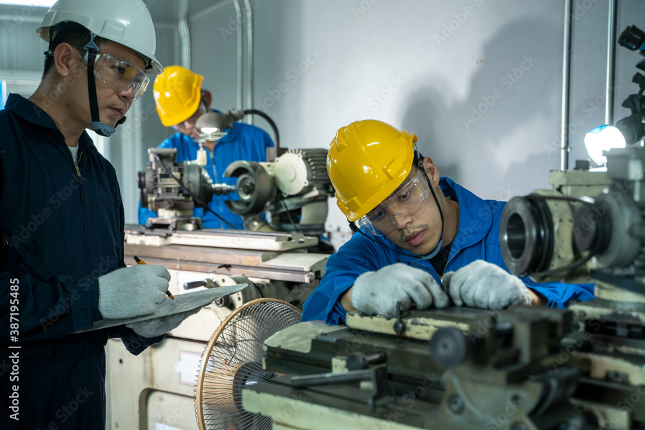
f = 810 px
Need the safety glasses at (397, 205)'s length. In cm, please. 16 cm.
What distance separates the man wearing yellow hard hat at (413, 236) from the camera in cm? 167 cm.
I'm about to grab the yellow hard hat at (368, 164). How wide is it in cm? 20 cm.
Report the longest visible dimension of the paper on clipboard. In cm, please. 34 cm.
